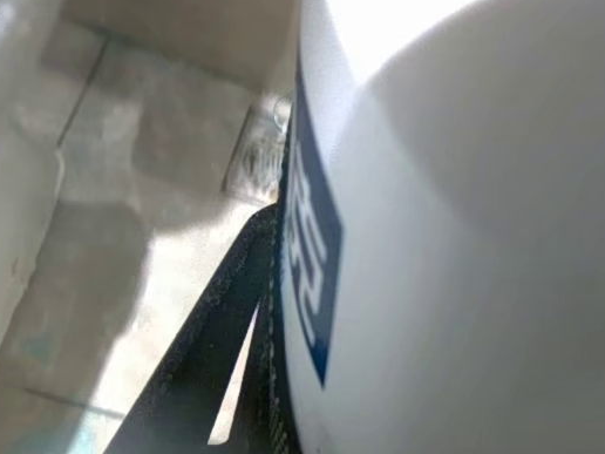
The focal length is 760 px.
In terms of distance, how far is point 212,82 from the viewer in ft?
2.727

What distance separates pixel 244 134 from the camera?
0.816m

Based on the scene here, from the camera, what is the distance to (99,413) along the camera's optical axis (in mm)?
682

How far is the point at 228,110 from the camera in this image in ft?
2.697

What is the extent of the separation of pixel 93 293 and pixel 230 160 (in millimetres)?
195

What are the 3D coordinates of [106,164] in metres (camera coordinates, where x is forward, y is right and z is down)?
(0.771, -0.191, -0.060)

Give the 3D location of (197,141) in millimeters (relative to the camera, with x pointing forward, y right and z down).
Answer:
(801, -106, -87)

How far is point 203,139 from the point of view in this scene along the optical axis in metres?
0.804

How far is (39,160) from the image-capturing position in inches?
28.06

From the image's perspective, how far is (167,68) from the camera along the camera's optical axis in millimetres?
825

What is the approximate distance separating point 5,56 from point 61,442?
1.403ft

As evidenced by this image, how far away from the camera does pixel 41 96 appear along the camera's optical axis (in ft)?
2.580

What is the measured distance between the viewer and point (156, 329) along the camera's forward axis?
0.720m

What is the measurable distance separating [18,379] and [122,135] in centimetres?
25.8

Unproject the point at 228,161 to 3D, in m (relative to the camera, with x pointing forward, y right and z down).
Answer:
(0.801, -0.075, -0.067)
